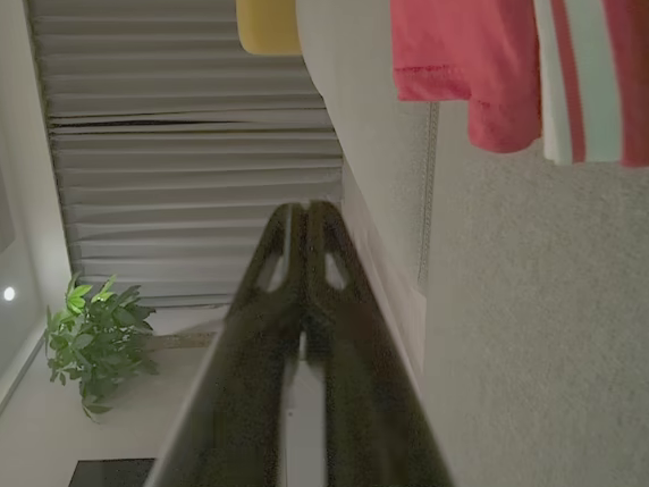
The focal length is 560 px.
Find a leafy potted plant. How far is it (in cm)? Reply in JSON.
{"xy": [99, 341], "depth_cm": 334.5}
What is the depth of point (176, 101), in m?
3.78
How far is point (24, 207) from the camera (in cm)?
392.5
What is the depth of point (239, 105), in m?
3.81
